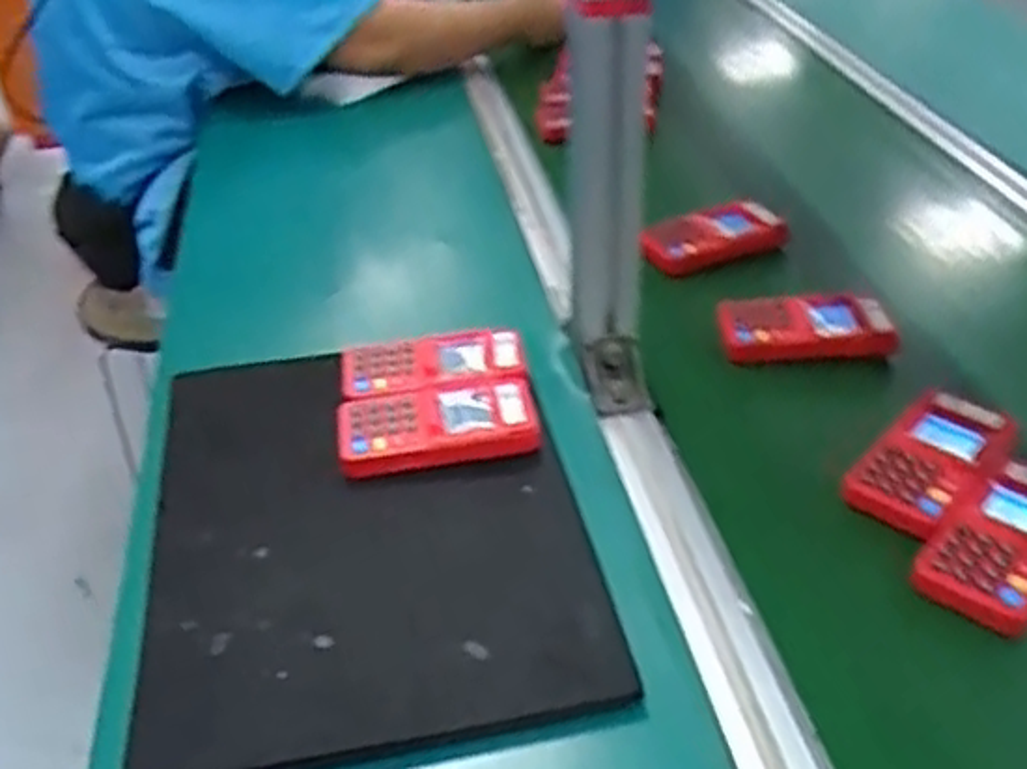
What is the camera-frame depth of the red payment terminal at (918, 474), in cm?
65.7
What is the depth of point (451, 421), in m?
0.671
